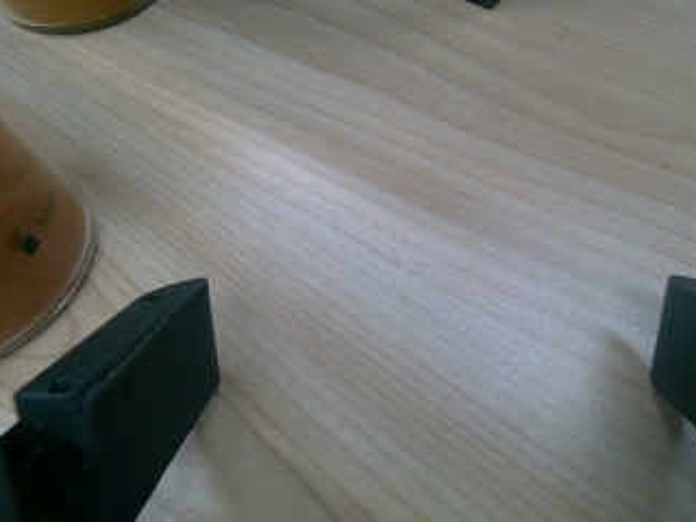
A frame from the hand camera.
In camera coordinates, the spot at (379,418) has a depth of 0.083 m.
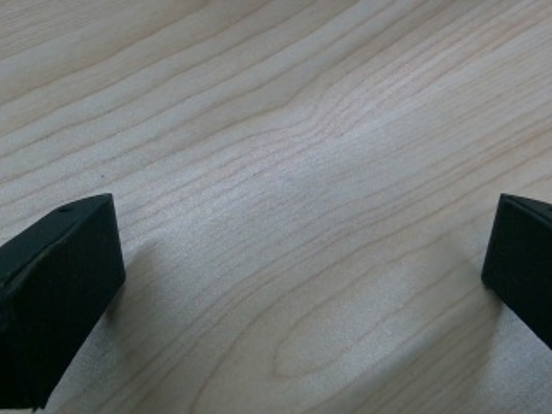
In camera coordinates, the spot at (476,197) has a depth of 0.110 m.
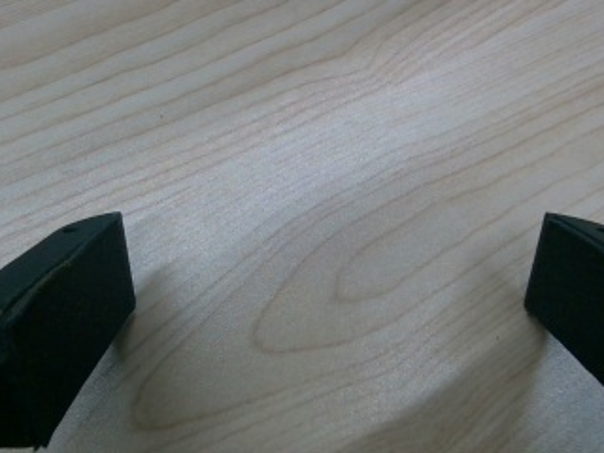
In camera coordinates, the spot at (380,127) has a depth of 0.121 m.
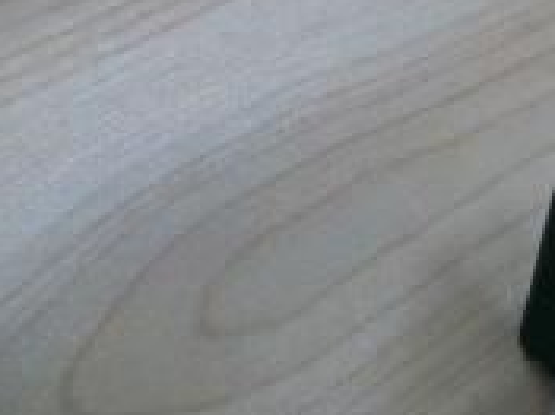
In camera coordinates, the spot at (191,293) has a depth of 0.100 m.
